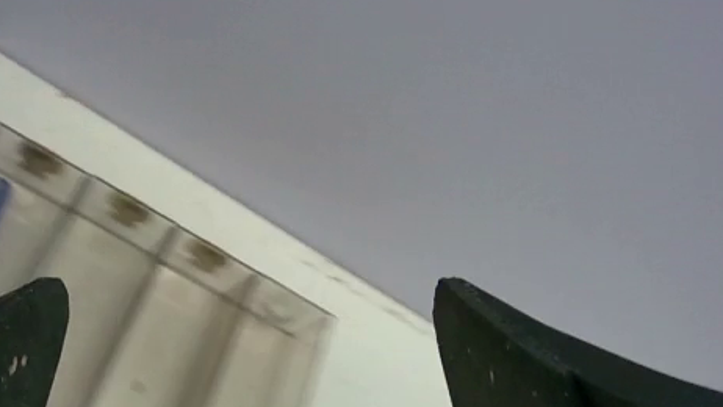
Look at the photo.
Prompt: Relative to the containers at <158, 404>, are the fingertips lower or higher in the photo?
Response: In the photo, the fingertips appear higher than the containers at <158, 404>.

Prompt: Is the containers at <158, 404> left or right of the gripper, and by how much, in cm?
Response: 8 cm to the left, more or less.

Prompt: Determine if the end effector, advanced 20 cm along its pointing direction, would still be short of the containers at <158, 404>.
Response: Nope

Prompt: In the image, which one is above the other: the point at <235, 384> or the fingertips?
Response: In the image, the fingertips are above the point at <235, 384>.

